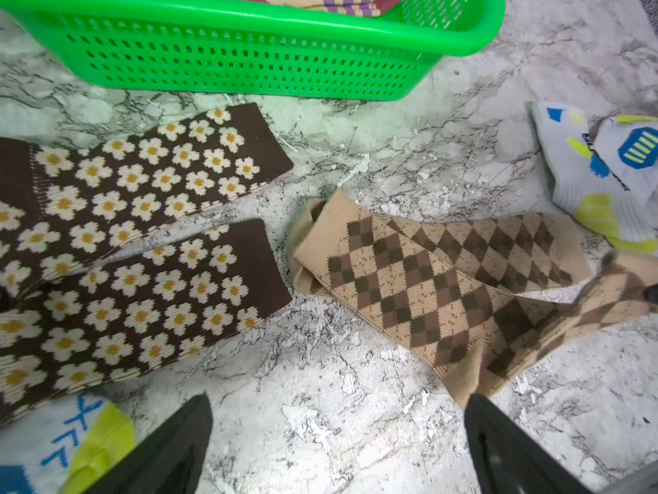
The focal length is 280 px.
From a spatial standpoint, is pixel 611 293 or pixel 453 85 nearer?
pixel 611 293

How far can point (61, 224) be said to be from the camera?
0.19 metres

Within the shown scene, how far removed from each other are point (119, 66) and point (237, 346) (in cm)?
20.0

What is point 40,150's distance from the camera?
0.595ft

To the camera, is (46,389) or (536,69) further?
(536,69)

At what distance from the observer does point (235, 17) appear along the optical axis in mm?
154

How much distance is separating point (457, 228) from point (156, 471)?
26.5 centimetres

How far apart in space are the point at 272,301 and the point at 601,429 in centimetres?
32.7

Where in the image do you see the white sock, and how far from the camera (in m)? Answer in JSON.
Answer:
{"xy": [49, 432], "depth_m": 0.156}

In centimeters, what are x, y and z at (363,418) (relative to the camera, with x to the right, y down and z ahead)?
(2.6, 12.2, 20.7)

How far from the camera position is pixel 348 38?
174 millimetres

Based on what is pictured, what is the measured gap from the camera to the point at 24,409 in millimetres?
140

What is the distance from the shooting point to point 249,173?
0.746ft

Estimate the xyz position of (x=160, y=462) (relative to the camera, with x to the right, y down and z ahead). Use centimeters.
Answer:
(-4.2, 5.0, 6.8)

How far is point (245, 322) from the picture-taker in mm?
200

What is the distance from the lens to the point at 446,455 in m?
0.21

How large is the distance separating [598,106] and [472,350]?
394mm

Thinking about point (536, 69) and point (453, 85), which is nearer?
point (453, 85)
